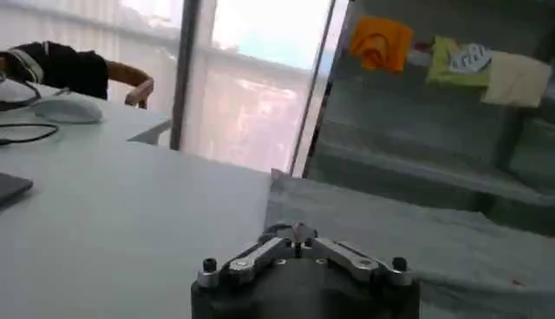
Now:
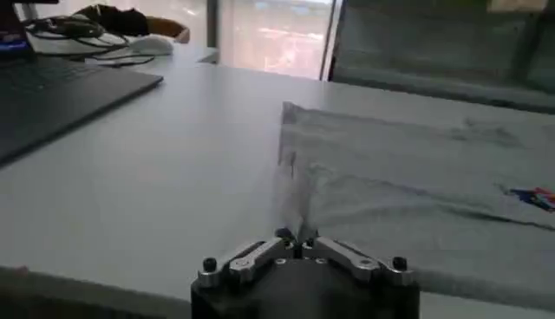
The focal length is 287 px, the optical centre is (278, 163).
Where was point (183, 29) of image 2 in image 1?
[146, 78]
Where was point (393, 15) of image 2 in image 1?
[377, 90]
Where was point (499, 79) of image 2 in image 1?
[485, 168]
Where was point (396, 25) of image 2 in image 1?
[380, 101]
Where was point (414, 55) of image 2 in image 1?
[397, 133]
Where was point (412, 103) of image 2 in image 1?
[435, 235]
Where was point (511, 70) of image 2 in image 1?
[493, 158]
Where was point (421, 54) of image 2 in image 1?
[404, 132]
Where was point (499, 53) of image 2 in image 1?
[482, 140]
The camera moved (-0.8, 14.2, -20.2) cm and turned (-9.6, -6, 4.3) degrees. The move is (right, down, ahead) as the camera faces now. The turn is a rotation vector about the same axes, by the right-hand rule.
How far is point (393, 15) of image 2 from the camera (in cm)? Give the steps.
Match in image 1: (377, 90)
Lens distortion: small
Without the rotation = (377, 90) rotated by (9.6, 6, -4.3) degrees = (411, 22)
Shift in x = 411 - 393 = 18 px
Pixels from centre = 411 - 278 = 133 px
Depth = (focal length * move right - pixels from centre * move ahead) / shift = (287 * (-0.8) - 133 * (-20.2)) / 18 = (-229.6 - (-2686.6)) / 18 = 2457 / 18 = 136.5 cm
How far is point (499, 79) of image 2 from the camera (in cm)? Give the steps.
Match in image 1: (485, 168)
Lens distortion: small
Without the rotation = (485, 168) rotated by (9.6, 6, -4.3) degrees = (537, 99)
Shift in x = 537 - 499 = 38 px
Pixels from centre = 537 - 278 = 259 px
Depth = (focal length * move right - pixels from centre * move ahead) / shift = (287 * (-0.8) - 259 * (-20.2)) / 38 = (-229.6 - (-5231.8)) / 38 = 5002.2 / 38 = 131.6 cm
